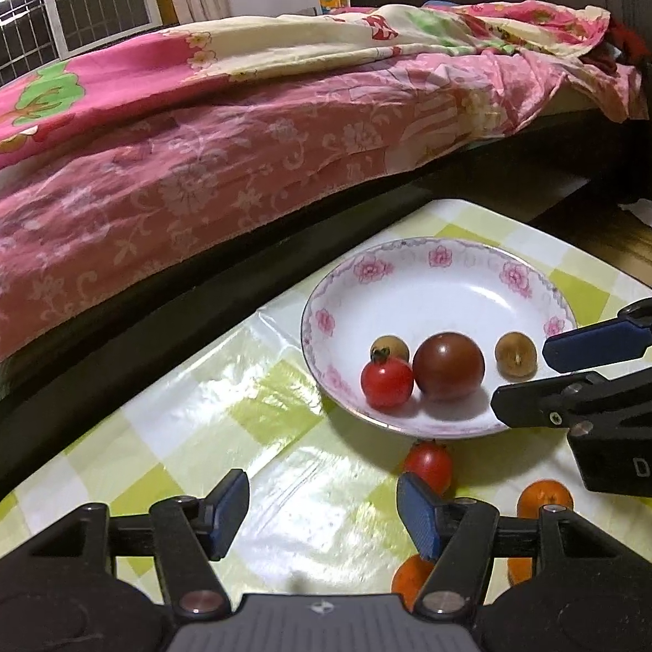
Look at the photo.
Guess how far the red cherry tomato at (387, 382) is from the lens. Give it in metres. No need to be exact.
Roughly 0.23 metres.
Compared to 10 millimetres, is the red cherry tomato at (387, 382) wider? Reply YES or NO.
YES
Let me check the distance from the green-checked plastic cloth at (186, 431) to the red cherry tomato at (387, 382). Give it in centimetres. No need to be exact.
Just about 14 centimetres.
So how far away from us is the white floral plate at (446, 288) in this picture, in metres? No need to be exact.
Close to 0.30 metres.
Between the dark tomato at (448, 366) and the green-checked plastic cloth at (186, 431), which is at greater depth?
The green-checked plastic cloth is the farther one.
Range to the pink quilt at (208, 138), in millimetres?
Roughly 255 millimetres from the viewpoint.
